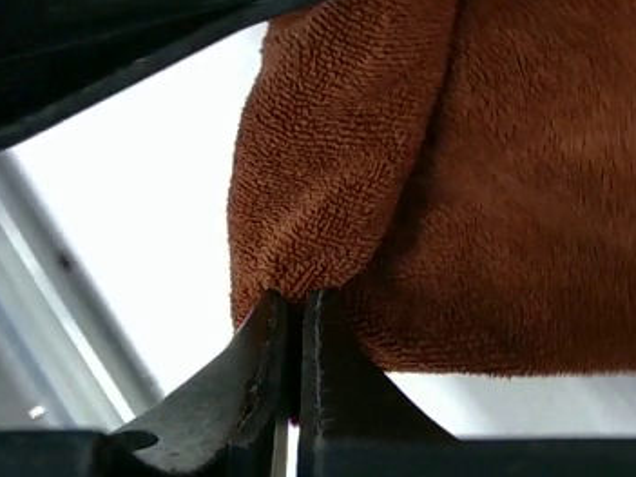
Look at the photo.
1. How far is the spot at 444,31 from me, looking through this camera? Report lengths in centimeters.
12.5 centimeters
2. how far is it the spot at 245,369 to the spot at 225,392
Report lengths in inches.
0.3 inches
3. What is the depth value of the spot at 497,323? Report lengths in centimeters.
14.1 centimeters
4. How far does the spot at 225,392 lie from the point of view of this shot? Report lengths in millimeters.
89 millimeters
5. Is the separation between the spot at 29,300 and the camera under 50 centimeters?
yes
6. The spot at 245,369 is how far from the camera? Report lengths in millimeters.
98 millimeters
